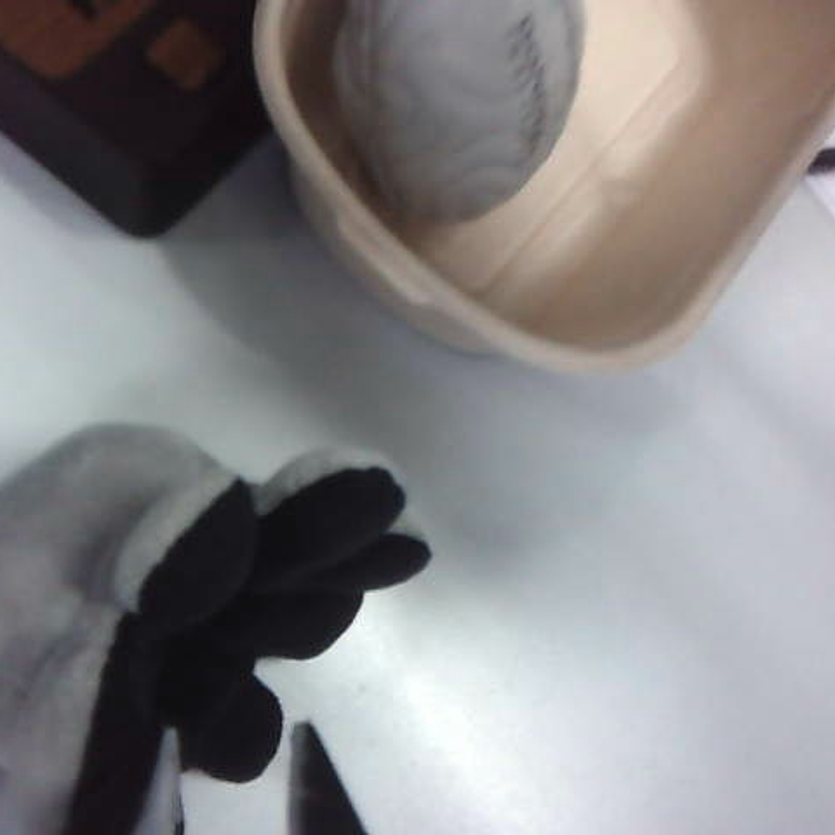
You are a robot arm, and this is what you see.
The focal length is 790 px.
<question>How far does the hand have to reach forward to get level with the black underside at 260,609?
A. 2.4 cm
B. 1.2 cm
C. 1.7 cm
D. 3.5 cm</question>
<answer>D.</answer>
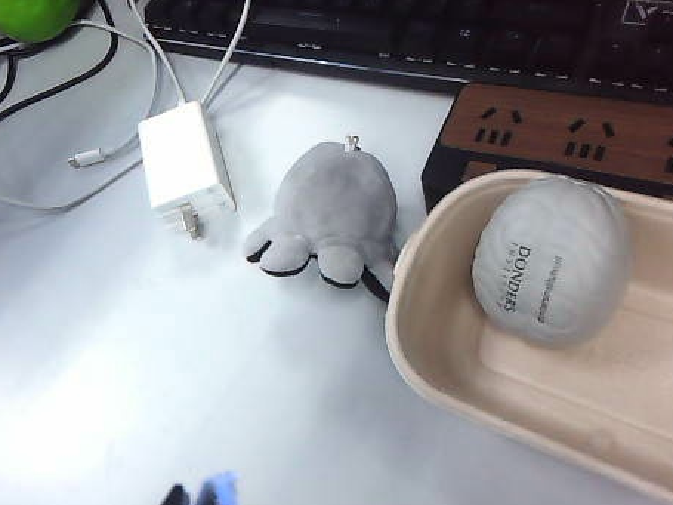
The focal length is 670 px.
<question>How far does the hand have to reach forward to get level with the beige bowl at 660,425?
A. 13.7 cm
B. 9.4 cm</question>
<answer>A.</answer>
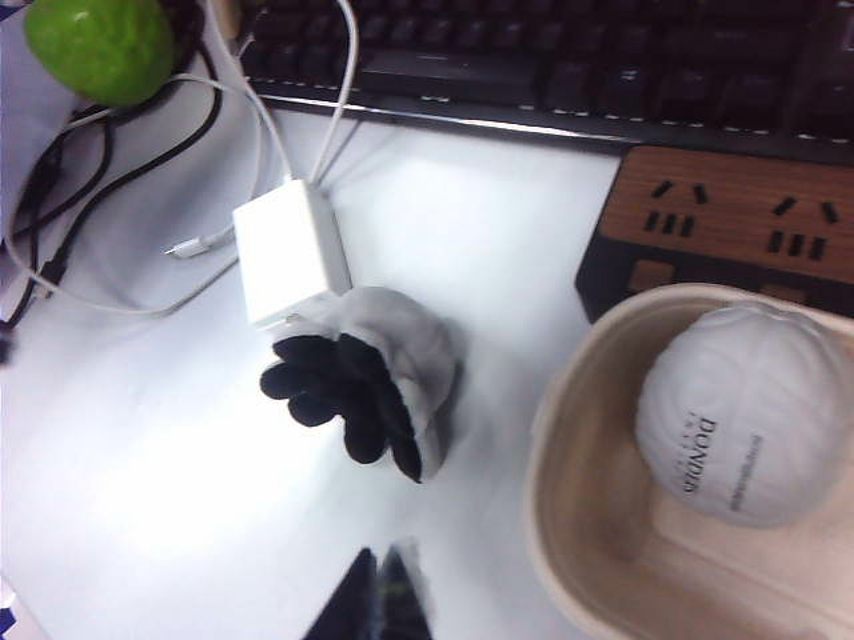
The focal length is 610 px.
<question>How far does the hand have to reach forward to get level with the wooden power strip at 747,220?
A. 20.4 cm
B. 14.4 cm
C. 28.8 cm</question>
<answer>B.</answer>
